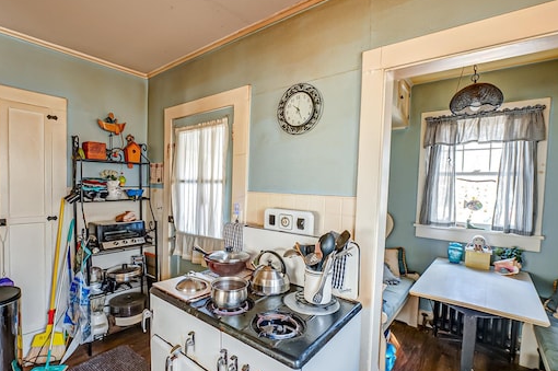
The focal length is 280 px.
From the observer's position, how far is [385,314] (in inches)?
82.1

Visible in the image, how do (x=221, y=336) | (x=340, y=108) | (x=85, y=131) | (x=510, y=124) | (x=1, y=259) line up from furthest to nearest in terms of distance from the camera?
(x=510, y=124)
(x=85, y=131)
(x=1, y=259)
(x=340, y=108)
(x=221, y=336)

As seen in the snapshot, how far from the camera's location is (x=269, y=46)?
6.31 feet

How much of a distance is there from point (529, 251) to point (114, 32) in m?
3.97

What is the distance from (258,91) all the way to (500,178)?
254 cm

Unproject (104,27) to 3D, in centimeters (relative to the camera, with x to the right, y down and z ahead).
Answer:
(-128, -114, 199)

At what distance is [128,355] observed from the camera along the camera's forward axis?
2.18 m

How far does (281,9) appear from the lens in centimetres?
181

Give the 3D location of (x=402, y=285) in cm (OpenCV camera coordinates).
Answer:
(120, 100, 285)

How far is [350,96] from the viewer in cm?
159

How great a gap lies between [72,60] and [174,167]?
1.26 metres

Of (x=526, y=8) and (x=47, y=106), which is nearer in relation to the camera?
(x=526, y=8)

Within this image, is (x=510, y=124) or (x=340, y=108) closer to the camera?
(x=340, y=108)

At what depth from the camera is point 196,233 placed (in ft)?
7.81

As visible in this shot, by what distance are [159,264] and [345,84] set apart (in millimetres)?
2431

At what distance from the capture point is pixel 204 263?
2282 millimetres

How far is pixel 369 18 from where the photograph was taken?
5.07ft

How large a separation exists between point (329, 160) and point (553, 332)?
82.7 inches

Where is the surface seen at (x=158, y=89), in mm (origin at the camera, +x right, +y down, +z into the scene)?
(-1234, -967, 2782)

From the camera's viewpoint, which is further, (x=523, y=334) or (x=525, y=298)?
(x=523, y=334)

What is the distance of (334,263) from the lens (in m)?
1.43

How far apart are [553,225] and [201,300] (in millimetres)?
3082

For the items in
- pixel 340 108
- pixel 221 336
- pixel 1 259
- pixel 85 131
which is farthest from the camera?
pixel 85 131
